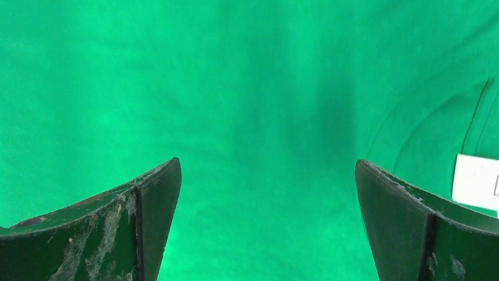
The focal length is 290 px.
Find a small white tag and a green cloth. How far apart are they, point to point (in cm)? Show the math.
Small white tag: at (480, 177), depth ≈ 19.4 cm
Green cloth: at (274, 69), depth ≈ 21.1 cm
Offset across the image ≈ 15.8 cm
Depth offset = 21.1 - 19.4 = 1.7 cm
Total distance = √(offset across the image² + depth offset²) = √(15.8² + 1.7²) = 15.9 cm
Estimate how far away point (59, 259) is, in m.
0.064
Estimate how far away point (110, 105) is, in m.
0.236
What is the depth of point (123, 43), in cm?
23.0
